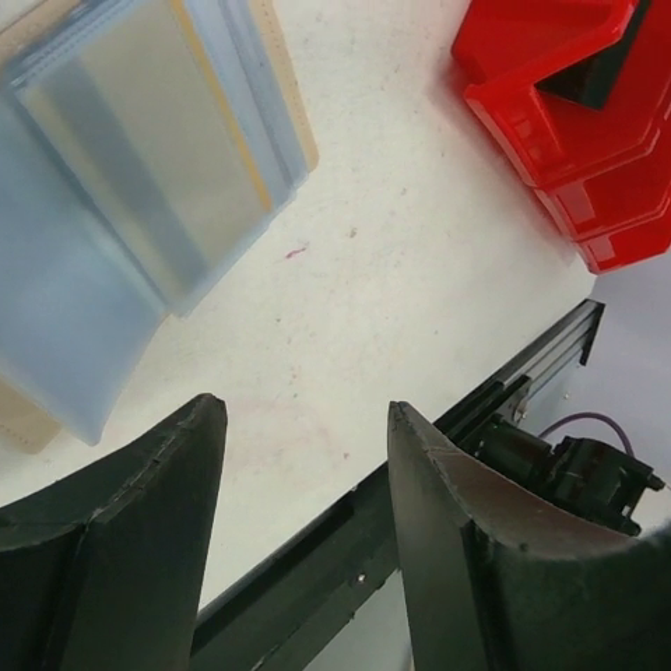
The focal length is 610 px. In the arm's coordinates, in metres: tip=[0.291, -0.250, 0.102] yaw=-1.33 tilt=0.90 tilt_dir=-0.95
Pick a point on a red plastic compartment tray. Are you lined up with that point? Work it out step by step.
Red plastic compartment tray: at (612, 161)
Going straight down, the gripper lands at: (111, 300)
Offset right in the image ≈ 0.301 m
Offset up in the image ≈ -0.013 m, ignoring height (the point only appears above the landing spot because of the viewpoint)
Image right, in the arm's axes = (cos(yaw), sin(yaw)) = (cos(-1.33), sin(-1.33)) = (0.238, -0.971)
Image up, in the arm's axes = (-sin(yaw), cos(yaw)) = (0.971, 0.238)
Move = offset right × image right + offset up × image up = 0.301 × (0.238, -0.971) + (-0.013) × (0.971, 0.238) = (0.059, -0.295) m
Target = tip + move = (0.291, -0.250) + (0.059, -0.295) = (0.350, -0.545) m
Length of the move = √(0.059² + (-0.295)²) = 0.301 m
Lined up (within 0.02 m)? 0.301 ≥ 0.02, so no
